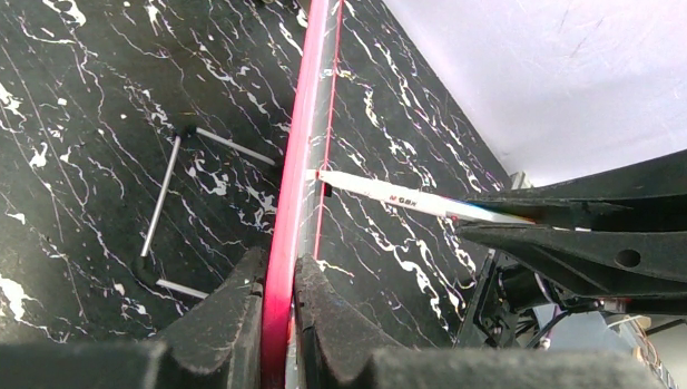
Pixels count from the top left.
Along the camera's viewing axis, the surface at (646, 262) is 22.0 cm out.
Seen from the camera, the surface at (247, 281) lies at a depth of 11.1 cm.
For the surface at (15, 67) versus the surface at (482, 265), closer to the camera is the surface at (15, 67).
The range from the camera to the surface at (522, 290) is 67.3 cm.
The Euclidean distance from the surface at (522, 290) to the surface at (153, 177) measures 51.2 cm.
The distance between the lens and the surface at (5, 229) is 28.7 cm.
